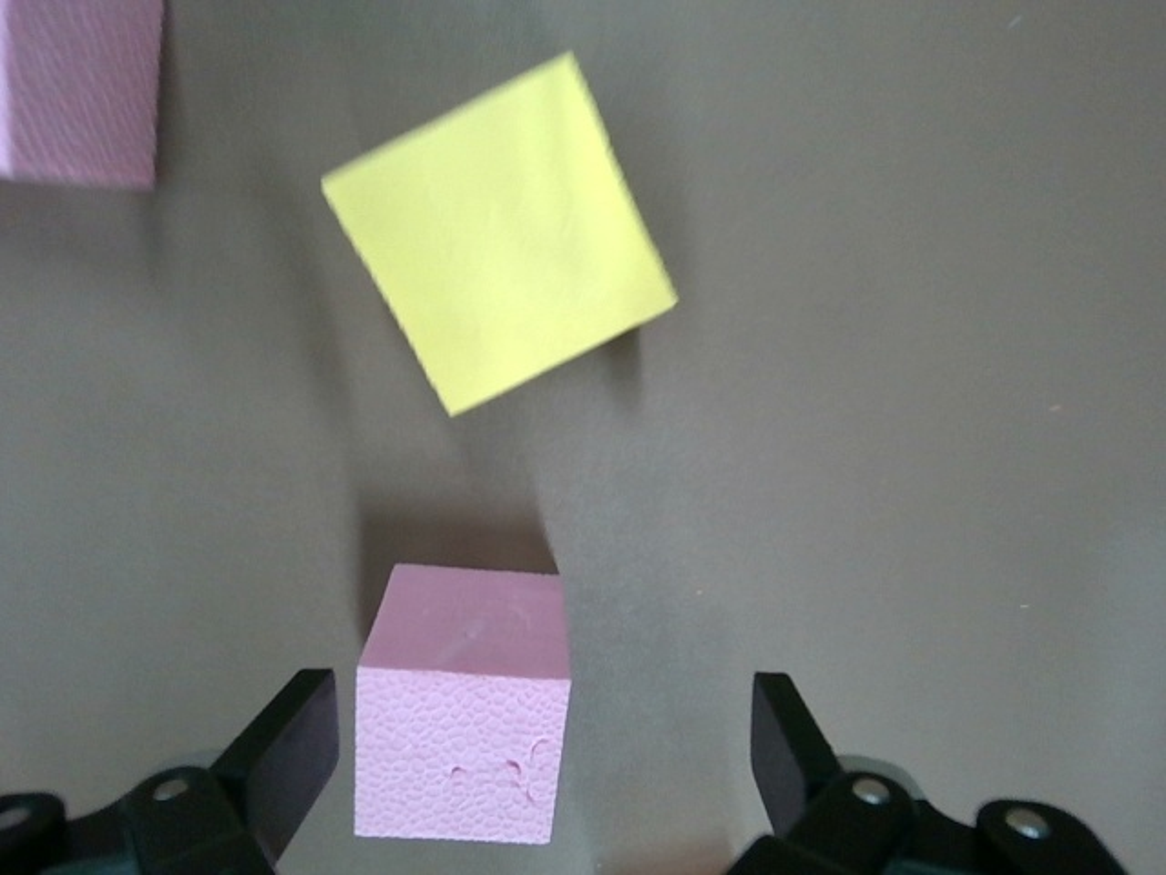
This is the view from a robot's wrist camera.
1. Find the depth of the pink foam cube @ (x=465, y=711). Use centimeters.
20.1 cm
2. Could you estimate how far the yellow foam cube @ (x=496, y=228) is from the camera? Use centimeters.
16.1 cm
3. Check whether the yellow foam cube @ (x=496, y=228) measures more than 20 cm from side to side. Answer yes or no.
no
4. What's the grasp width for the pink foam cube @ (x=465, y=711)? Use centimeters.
5.9 cm
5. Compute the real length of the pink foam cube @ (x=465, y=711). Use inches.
3.3 in
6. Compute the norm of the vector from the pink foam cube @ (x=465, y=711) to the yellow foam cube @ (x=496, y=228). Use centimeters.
13.2 cm
